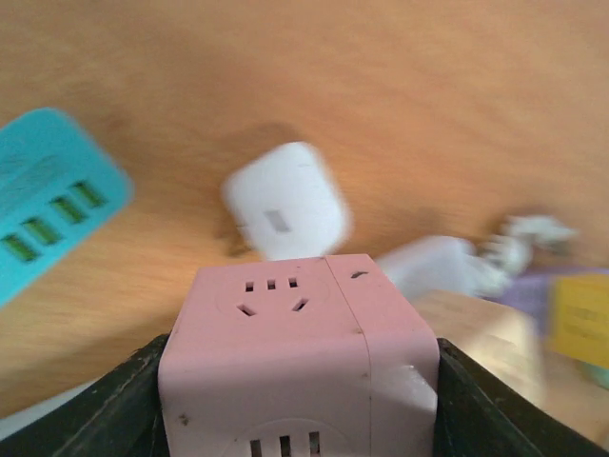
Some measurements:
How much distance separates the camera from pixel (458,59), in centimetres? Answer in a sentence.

Relative to the camera, pixel (458,59) sits at a depth of 28.4 cm.

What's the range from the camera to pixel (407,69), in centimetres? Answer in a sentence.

The camera sees pixel (407,69) at a depth of 26.2 cm.

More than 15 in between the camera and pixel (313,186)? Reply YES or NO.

NO

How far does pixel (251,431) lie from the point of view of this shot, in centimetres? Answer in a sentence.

Measured from the camera, pixel (251,431) is 7.3 cm away.

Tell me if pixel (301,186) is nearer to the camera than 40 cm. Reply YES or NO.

YES

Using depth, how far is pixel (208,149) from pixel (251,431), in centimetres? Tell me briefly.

Straight-line distance, pixel (208,149) to pixel (251,431): 15.7 cm.

